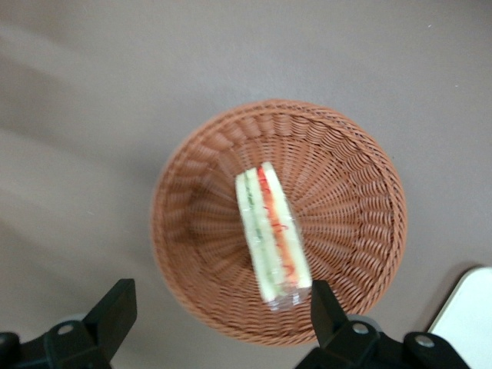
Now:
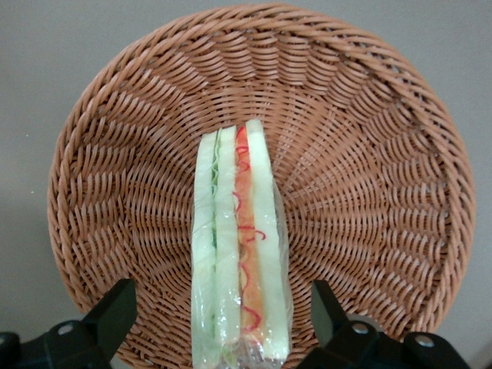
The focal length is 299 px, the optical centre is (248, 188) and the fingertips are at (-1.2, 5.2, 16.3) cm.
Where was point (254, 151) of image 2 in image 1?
[270, 181]
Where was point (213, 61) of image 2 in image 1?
[236, 133]
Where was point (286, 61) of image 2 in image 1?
[278, 125]
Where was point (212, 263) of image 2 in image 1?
[261, 247]
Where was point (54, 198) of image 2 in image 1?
[154, 230]
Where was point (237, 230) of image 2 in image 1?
[271, 227]
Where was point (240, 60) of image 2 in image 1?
[251, 129]
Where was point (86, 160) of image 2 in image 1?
[169, 203]
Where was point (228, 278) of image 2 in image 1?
[272, 253]
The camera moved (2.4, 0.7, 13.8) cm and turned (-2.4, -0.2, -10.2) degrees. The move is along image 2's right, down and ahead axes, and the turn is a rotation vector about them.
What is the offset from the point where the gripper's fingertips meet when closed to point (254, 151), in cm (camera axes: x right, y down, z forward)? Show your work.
Match in image 1: (270, 181)
Lens distortion: small
Without the rotation = (270, 181) rotated by (2.4, 0.2, 10.2) degrees = (273, 173)
Shift in y = 173 − 151 = 22 px
Pixels from centre = 173 − 188 = -15 px
Depth = (focal length × move down − pixels from centre × move ahead) ÷ shift = (299 × 0.7 − (-15) × 13.8) ÷ 22 = (209.3 − (-207)) ÷ 22 = 416.3 ÷ 22 = 18.9 cm
Right of the camera = (x − centre x) × depth ÷ focal length = (254 − 248) × 18.9 ÷ 299 = 0.4 cm
Down from the camera = (y − centre y) × depth ÷ focal length = (151 − 188) × 18.9 ÷ 299 = -2.3 cm
From the fingertips = (right, down, depth) − fingertips = (0.4, -2.3, 18.9) − (-1.2, 5.2, 16.3) = (1.6, -7.5, 2.6) cm
Would closing now pinch that exact spot? no
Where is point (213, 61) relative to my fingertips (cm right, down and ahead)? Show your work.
Match in image 1: (236, 133)
Lens distortion: small
Without the rotation = (236, 133) rotated by (2.4, 0.2, 10.2) degrees = (248, 119)
Shift in y = 119 − 61 = 58 px
Pixels from centre = 119 − 188 = -69 px
Depth = (focal length × move down − pixels from centre × move ahead) ÷ shift = (299 × 0.7 − (-69) × 13.8) ÷ 58 = (209.3 − (-952.2)) ÷ 58 = 1161.5 ÷ 58 = 20.0 cm
Right of the camera = (x − centre x) × depth ÷ focal length = (213 − 248) × 20.0 ÷ 299 = -2.3 cm
Down from the camera = (y − centre y) × depth ÷ focal length = (61 − 188) × 20.0 ÷ 299 = -8.5 cm
From the fingertips = (right, down, depth) − fingertips = (-2.3, -8.5, 20.0) − (-1.2, 5.2, 16.3) = (-1.1, -13.7, 3.7) cm
Would closing now pinch that exact spot? no
